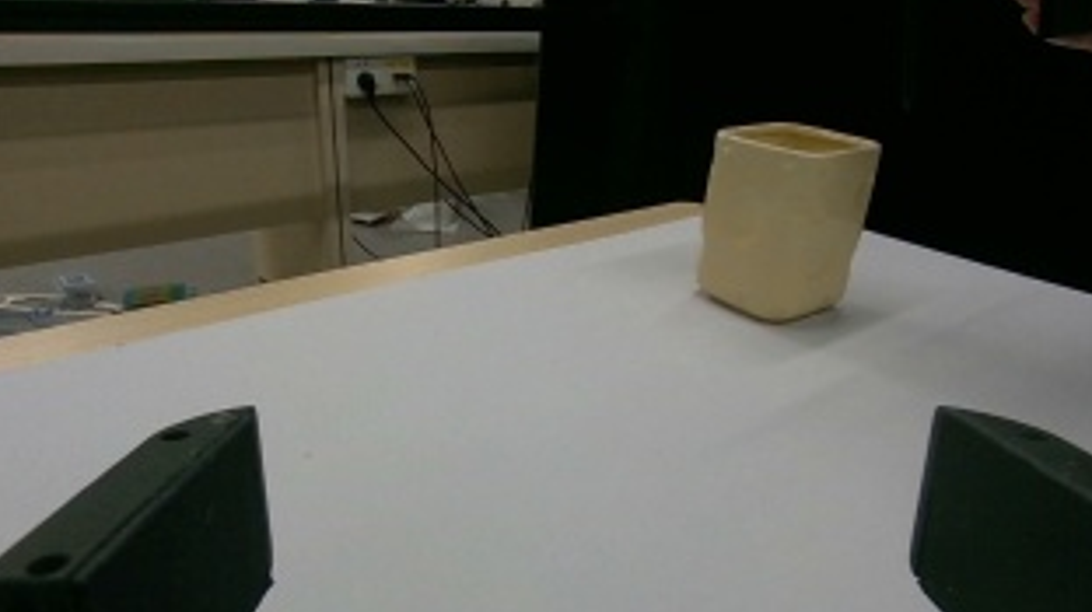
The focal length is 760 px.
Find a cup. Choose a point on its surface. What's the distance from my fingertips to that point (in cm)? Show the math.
Where the fingertips would meet: at (596, 438), depth ~ 11.4 cm
Cup: at (792, 173), depth ~ 44.5 cm
Forward = object depth - fingertip depth = 44.5 - 11.4 = 33.1 cm
Right of the fingertips ~ 14.4 cm
Down from the fingertips ~ -13.4 cm
Total distance = sqrt(forward**2 + right**2 + down**2) = sqrt(33.1**2 + 14.4**2 + (-13.4)**2) = 38.5 cm
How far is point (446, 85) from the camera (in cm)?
174.2
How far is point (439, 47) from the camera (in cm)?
150.9
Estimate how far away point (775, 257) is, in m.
0.473
